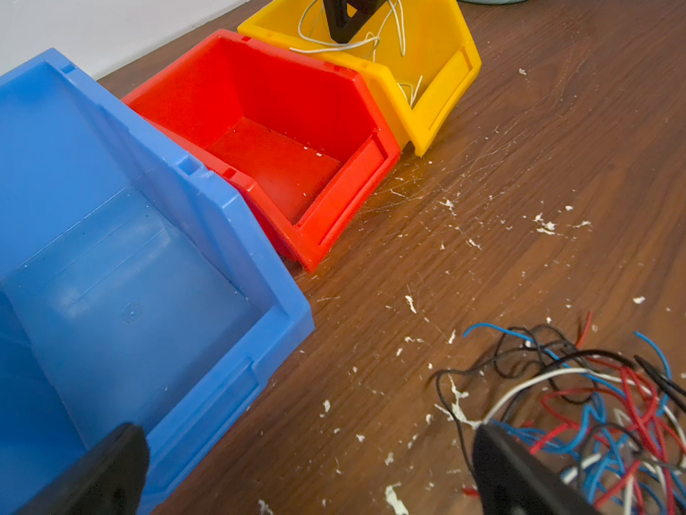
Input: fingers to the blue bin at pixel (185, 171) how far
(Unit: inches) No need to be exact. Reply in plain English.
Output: The separation between the fingertips and the blue bin at pixel (185, 171) measures 5 inches.
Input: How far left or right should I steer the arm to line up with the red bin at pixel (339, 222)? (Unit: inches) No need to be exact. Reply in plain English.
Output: Measured left/right from the fingertips, the red bin at pixel (339, 222) sits 1 inch right.
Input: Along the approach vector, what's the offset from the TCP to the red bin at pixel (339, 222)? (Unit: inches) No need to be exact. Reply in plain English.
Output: The approach depth from the fingertips to the red bin at pixel (339, 222) is about 6 inches.
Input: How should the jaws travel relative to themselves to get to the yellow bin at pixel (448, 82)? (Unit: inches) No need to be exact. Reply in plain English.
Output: Your fingertips get to the yellow bin at pixel (448, 82) if you move the hand 5 inches right, 3 inches up and 10 inches forward.
